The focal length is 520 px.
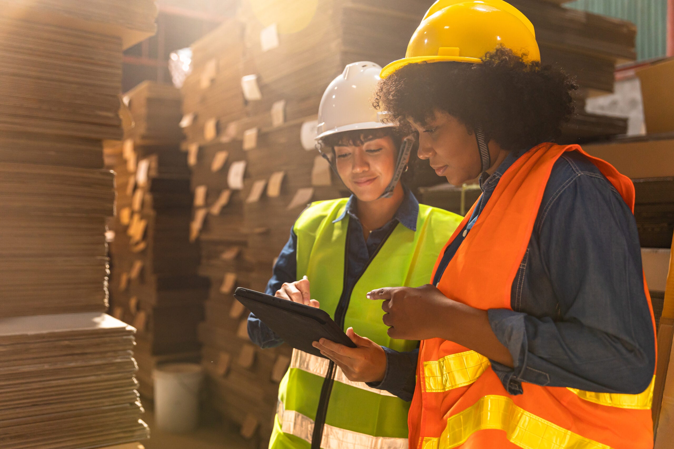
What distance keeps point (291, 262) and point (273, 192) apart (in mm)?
1989

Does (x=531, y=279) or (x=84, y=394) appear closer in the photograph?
(x=531, y=279)

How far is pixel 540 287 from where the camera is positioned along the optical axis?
1144 millimetres

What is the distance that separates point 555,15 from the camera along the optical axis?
368 centimetres

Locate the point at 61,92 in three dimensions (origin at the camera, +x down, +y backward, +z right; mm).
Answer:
(-641, -2502, -1334)

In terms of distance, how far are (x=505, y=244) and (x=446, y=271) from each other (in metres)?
0.17

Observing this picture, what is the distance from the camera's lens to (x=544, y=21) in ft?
11.9

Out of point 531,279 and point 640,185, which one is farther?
point 640,185

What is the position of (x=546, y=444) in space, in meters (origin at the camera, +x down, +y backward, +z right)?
(0.48, -1.12, 0.45)

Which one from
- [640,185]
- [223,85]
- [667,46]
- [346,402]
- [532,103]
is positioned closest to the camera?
[532,103]

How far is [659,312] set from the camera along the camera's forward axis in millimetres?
1953

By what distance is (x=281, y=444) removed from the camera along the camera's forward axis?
6.24 feet

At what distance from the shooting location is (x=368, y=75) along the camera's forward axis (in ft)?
7.23

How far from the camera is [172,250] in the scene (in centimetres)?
575

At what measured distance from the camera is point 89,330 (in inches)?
89.7

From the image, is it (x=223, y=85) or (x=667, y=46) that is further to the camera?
(x=667, y=46)

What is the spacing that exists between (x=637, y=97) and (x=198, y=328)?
267 inches

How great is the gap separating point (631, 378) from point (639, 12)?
8.77 metres

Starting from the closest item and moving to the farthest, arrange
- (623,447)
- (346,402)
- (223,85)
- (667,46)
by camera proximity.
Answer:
(623,447) < (346,402) < (223,85) < (667,46)

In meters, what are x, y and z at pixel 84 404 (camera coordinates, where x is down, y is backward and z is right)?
(0.80, -2.29, -1.12)

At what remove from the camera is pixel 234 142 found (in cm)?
489

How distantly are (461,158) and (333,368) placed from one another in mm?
890

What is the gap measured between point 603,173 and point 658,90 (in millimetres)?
1667
